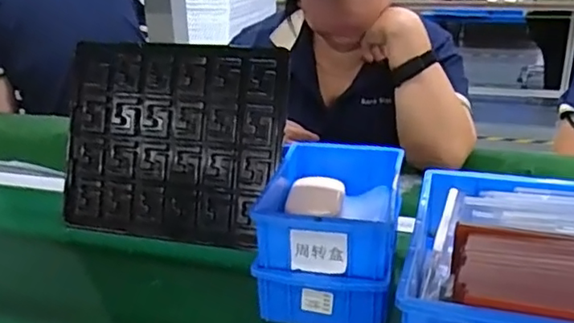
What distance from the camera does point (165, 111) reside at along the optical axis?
764mm

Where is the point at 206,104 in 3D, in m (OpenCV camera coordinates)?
(-0.102, -0.072, 0.747)

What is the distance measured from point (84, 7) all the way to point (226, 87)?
0.84 m

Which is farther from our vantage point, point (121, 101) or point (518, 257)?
point (121, 101)

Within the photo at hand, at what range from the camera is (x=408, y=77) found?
88.1 centimetres

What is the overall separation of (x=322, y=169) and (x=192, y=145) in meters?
0.17

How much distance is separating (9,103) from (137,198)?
80.4 centimetres

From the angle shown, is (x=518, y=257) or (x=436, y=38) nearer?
(x=518, y=257)

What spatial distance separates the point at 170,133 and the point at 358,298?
33.8 cm

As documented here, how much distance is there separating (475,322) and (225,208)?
0.36 m

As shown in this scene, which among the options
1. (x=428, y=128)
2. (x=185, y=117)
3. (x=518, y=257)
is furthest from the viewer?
(x=428, y=128)

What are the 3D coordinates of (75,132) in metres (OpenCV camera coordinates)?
(-0.287, -0.040, 0.805)

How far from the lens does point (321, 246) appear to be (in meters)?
0.55

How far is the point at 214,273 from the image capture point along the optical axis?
30.07 inches

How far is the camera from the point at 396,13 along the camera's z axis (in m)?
0.89

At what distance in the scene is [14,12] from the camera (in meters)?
1.33

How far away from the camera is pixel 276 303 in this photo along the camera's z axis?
57.9 centimetres

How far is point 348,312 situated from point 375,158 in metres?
0.20

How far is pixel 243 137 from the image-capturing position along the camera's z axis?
0.74m

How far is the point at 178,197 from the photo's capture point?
76.0 cm

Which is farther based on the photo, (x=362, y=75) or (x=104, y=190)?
(x=362, y=75)

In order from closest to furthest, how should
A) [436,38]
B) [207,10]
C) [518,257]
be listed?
[518,257]
[436,38]
[207,10]

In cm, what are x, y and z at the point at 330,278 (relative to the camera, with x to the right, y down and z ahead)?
(4.2, 11.1, 56.2)
